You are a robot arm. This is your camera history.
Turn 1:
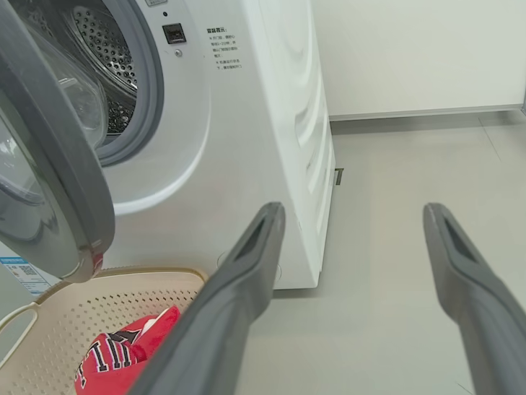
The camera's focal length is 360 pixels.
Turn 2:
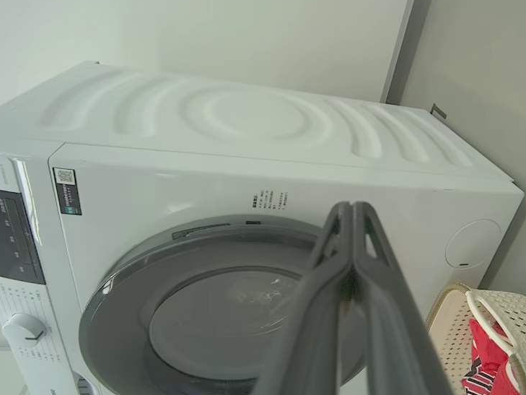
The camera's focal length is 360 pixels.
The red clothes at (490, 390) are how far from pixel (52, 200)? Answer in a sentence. In the real scene, pixel (52, 200) and the red clothes at (490, 390) are separated by 65.9 cm, point to point.
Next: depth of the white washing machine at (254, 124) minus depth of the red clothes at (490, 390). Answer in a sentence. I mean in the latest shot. The depth offset of the white washing machine at (254, 124) relative to the red clothes at (490, 390) is 18.1 cm.
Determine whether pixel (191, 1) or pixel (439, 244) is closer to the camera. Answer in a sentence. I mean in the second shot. Of pixel (191, 1) and pixel (439, 244), the lower depth value goes to pixel (439, 244).
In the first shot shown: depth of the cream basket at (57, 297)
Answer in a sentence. The camera's distance to the cream basket at (57, 297) comes out to 63.7 cm.
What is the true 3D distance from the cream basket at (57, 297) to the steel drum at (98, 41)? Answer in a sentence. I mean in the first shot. The 3D distance between the cream basket at (57, 297) and the steel drum at (98, 41) comes to 60.9 cm.
